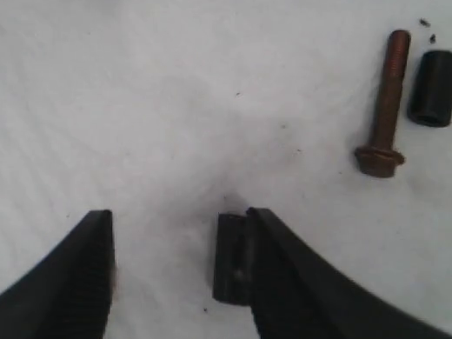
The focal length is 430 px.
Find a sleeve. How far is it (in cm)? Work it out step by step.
Position in the image: (230, 254)
Opposite edges: (230, 214), (230, 303)
Apparent size = 303 - 214 = 89 px
True size: about 3.5 cm
Distance = focal length * true size / apparent size = 430 * 3.5 / 89 = 16.9 cm
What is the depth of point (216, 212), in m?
0.197
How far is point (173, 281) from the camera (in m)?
0.189
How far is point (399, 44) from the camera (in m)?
0.211
